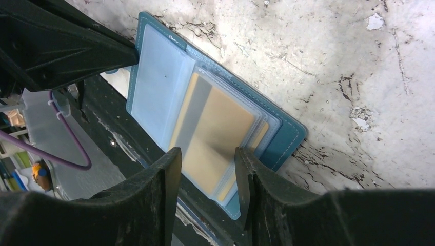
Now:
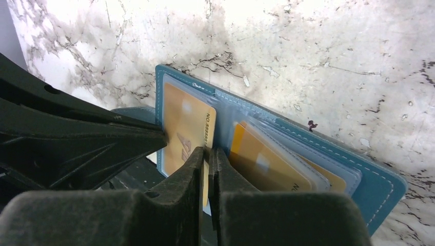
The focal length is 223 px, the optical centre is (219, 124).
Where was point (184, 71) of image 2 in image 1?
[171, 27]
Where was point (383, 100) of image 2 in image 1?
[312, 95]
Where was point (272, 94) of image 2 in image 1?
[240, 69]
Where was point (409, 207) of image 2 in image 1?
[309, 169]
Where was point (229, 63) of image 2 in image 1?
[212, 33]
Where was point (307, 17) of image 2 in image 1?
[278, 15]
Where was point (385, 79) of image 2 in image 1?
[317, 81]
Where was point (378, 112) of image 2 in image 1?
[308, 103]
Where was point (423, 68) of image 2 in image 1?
[340, 80]
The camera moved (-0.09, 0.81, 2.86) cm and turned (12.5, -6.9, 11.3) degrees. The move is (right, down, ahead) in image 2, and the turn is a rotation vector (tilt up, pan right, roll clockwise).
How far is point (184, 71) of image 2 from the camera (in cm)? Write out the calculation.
In image 1: (171, 27)
Lens distortion: small
Without the rotation = (171, 27) rotated by (-12.5, 6.9, -11.3) degrees = (189, 89)
Disparity in y = 89 - 71 = 18 px
Pixels from centre = 89 - 124 = -35 px
Depth = (focal length * move down - pixels from centre * move ahead) / disparity = (223 * 0.81 - (-35) * 2.86) / 18 = (180.63 - (-100.1)) / 18 = 280.73 / 18 = 15.6 cm
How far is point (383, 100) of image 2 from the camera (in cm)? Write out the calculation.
In image 1: (312, 95)
Lens distortion: small
Without the rotation = (312, 95) rotated by (-12.5, 6.9, -11.3) degrees = (341, 122)
Disparity in x = 341 - 383 = -42 px
Pixels from centre = 341 - 219 = 122 px
Depth = (focal length * move right - pixels from centre * move ahead) / disparity = (223 * (-0.09) - 122 * 2.86) / (-42) = (-20.07 - 348.92) / (-42) = -368.99 / (-42) = 8.8 cm
